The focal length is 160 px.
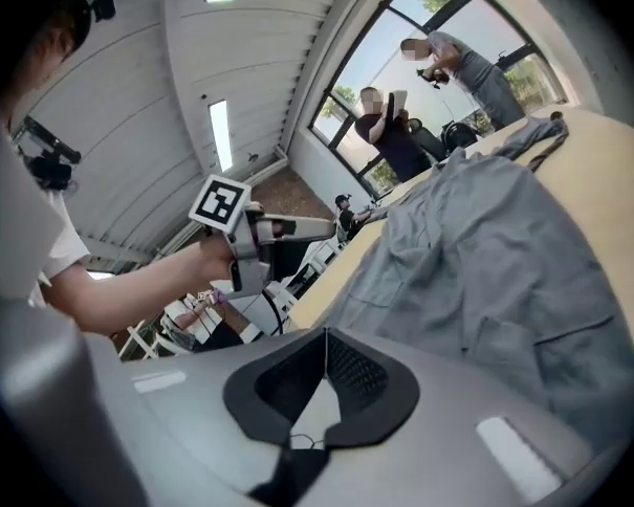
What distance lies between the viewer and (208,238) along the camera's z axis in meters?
0.19

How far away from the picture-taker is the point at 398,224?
40.7 centimetres

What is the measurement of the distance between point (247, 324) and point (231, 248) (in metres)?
3.44

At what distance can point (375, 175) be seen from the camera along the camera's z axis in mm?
2694

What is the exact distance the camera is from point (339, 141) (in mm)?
2595

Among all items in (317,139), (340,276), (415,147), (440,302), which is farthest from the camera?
(317,139)

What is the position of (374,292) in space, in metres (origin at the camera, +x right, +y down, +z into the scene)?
(0.110, 0.076, 0.285)

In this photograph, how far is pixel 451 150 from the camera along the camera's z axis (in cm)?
96.7

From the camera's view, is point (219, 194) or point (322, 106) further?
point (322, 106)

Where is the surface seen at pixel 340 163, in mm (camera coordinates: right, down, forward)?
(443, -1797, 2872)

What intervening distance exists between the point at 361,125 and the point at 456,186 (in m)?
1.22

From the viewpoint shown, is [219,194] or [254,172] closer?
[219,194]

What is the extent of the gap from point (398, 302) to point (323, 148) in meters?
3.37

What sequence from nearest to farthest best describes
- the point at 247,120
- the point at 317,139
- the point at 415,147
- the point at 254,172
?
the point at 415,147 < the point at 247,120 < the point at 317,139 < the point at 254,172

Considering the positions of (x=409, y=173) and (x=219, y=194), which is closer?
(x=219, y=194)

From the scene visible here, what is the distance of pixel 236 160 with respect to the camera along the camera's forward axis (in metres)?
2.57

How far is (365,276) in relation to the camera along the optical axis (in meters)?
0.35

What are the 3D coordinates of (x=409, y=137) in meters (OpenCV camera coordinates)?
(0.744, -0.959, 0.992)

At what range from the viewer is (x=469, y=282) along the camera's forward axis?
0.14m

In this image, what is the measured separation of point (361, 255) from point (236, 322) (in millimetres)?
3315

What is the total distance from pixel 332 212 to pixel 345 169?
3.966ft

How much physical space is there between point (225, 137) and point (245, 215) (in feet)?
7.19

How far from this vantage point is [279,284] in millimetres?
1377
